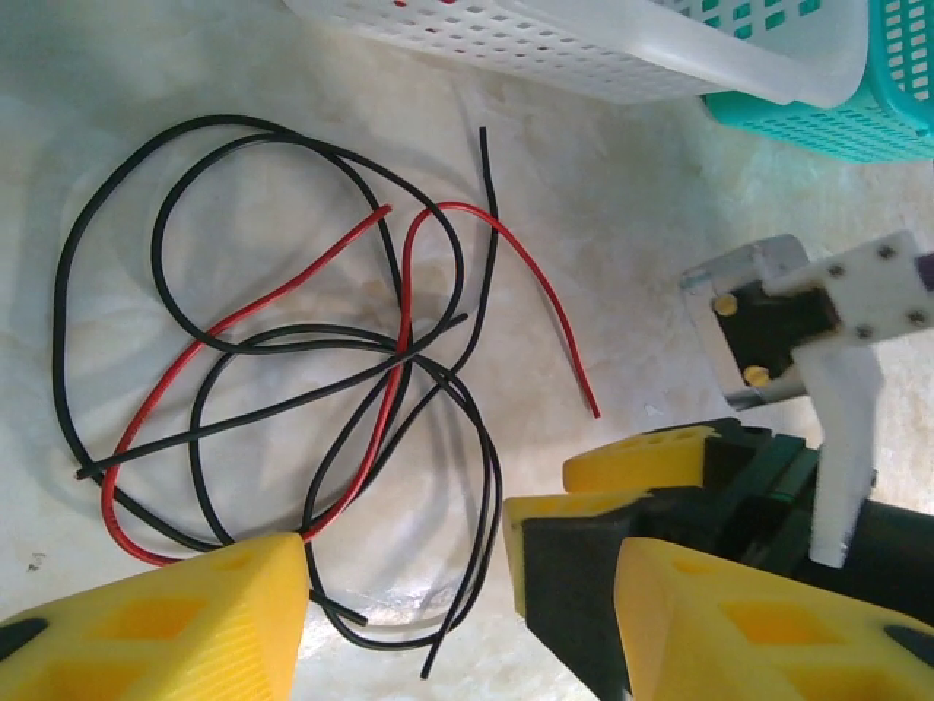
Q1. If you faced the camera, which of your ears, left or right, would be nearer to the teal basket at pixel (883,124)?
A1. Left.

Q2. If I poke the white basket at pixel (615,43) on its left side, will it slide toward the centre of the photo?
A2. No.

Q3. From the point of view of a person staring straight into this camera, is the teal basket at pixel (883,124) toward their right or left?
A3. Left.

